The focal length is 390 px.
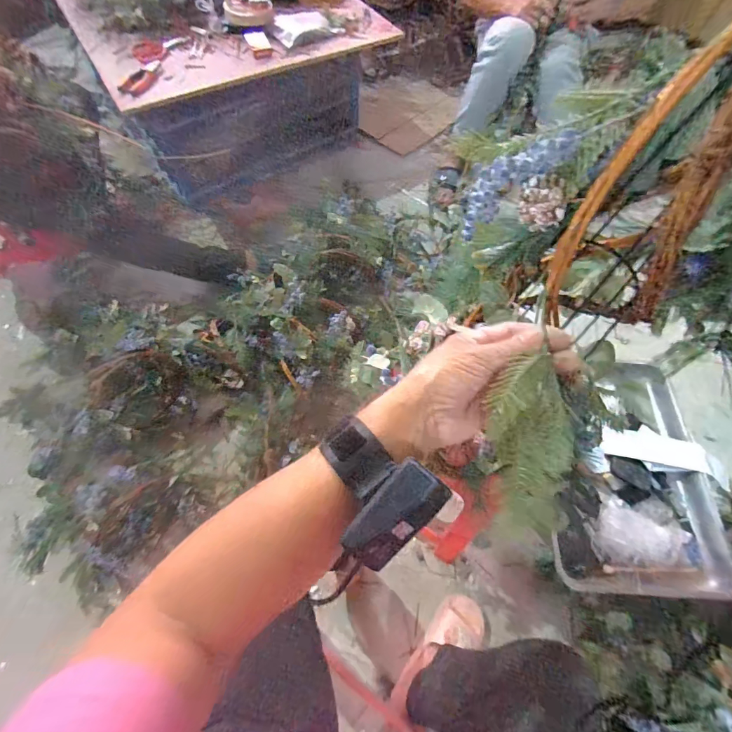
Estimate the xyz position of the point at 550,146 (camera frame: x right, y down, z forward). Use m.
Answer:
(0.116, -0.139, 0.252)

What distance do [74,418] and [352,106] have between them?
1.571 meters

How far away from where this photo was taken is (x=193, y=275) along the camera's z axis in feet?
4.823

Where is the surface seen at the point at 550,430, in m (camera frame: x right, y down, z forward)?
(0.118, 0.042, 0.256)

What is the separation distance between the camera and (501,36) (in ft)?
3.938

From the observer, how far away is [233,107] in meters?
1.397

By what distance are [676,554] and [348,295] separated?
3.367 ft

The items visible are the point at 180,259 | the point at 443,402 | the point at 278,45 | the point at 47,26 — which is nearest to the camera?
the point at 443,402

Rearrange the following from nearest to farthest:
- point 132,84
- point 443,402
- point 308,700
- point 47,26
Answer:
point 443,402, point 308,700, point 132,84, point 47,26

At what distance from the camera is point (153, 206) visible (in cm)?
131.3

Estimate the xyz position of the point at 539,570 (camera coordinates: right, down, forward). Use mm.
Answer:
(400, 472, 926)

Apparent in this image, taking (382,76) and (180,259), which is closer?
(180,259)

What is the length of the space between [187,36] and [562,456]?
164.9 centimetres

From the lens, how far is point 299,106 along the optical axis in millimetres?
1538

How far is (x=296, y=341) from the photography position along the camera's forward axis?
2.988 feet

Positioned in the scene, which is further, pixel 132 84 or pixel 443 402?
pixel 132 84

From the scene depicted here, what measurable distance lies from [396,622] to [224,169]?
1601 mm

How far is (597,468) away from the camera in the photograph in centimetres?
86.5

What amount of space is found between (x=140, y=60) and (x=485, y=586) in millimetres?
1765

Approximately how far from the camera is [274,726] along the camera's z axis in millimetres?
424

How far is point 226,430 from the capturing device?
1061mm

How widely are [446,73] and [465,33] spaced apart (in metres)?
0.185

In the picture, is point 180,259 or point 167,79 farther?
point 180,259
